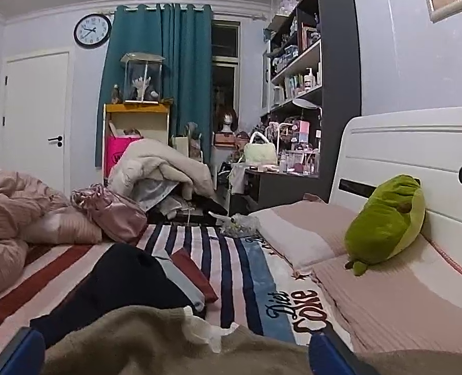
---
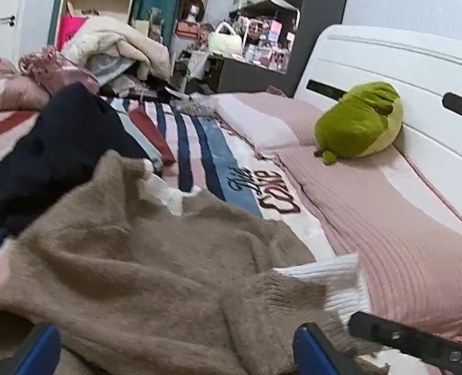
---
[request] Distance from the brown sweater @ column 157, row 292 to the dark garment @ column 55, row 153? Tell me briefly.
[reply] ~22 centimeters
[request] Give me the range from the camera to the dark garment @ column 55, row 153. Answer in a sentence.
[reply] It's 35 centimeters away.
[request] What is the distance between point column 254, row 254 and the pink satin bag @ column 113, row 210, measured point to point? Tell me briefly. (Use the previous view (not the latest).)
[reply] Best guess: 55 centimeters.
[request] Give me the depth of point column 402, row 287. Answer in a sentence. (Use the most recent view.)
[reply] It's roughly 39 centimeters from the lens.
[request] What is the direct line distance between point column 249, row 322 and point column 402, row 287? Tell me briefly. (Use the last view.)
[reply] About 29 centimeters, straight-line.
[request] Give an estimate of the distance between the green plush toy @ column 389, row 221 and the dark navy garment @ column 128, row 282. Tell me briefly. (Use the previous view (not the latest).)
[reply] Around 69 centimeters, point to point.
